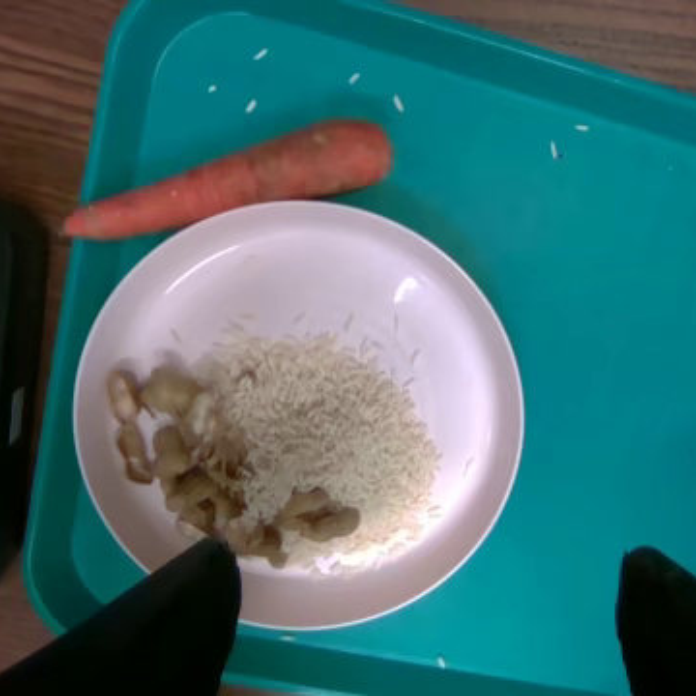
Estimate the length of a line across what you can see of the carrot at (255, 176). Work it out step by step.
Physical size ≈ 12.6 cm
Edges: (64, 224), (388, 143)
Apparent size = √((388 − 64)² + (224 − 143)²) = 334 px
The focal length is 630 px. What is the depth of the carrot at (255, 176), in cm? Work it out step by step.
Distance from the camera = focal length × physical size ÷ apparent size = 630 × 12.6 ÷ 334 = 23.8 cm
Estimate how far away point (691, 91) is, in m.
0.277
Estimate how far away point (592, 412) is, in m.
0.296
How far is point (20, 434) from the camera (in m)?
0.257
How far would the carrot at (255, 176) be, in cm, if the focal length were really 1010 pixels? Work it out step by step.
Distance from the camera = focal length × physical size ÷ apparent size = 1010 × 12.6 ÷ 334 = 38.1 cm
